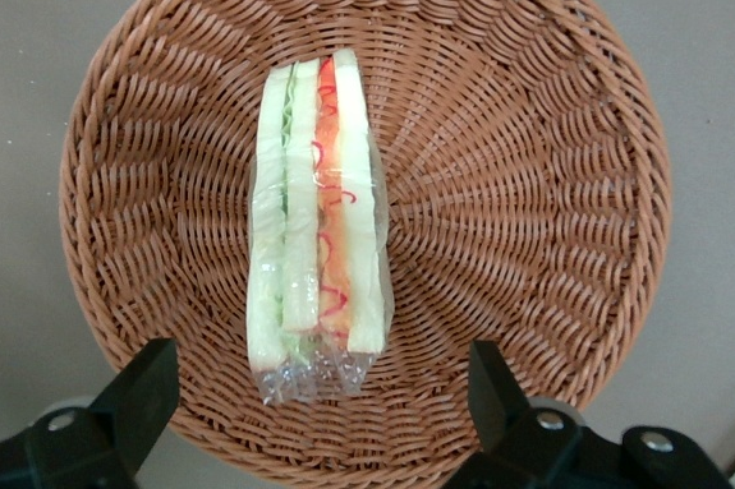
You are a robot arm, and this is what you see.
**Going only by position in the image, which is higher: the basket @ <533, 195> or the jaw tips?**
The basket @ <533, 195>.

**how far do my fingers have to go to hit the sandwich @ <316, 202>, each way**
Left 0.6 cm, up 4.1 cm, forward 4.1 cm.

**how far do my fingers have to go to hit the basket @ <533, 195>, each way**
Right 10.7 cm, up 3.0 cm, forward 11.8 cm.

